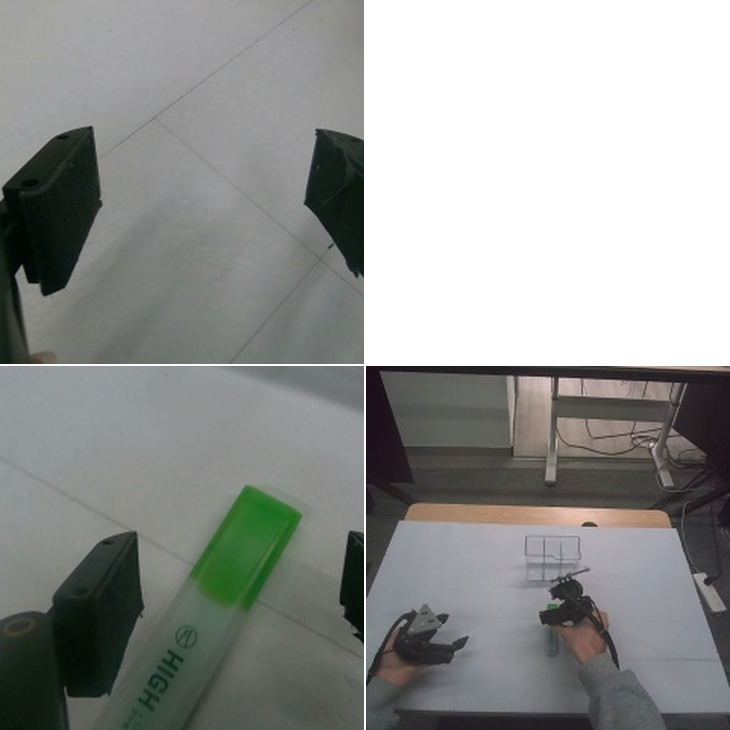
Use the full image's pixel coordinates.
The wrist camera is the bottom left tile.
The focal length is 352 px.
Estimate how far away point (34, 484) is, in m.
0.15
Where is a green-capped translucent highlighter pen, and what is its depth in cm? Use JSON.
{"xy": [224, 592], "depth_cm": 11.4}
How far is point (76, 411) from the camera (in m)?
0.15
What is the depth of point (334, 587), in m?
0.12
